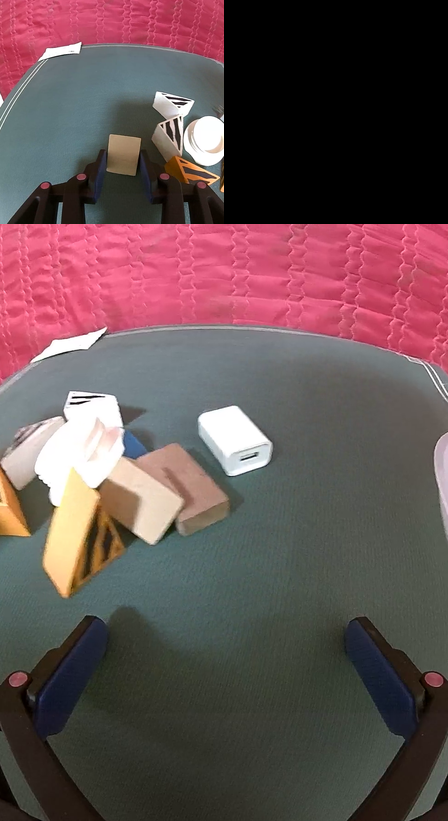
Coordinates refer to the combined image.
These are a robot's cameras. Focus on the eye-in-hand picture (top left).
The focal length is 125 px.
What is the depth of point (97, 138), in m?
0.149
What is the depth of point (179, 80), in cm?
25.5
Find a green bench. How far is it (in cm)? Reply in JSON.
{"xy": [83, 99], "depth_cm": 19.3}
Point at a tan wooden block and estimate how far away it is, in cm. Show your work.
Position in the image: (124, 154)
Endpoints: (107, 152), (138, 157)
Size in pixels = sqrt((138 - 107)**2 + (157 - 152)**2) = 31 px
True size ~ 3.0 cm
Distance from the camera = focal length * true size / size in pixels = 125 * 3.0 / 31 = 12.1 cm
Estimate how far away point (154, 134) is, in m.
0.139
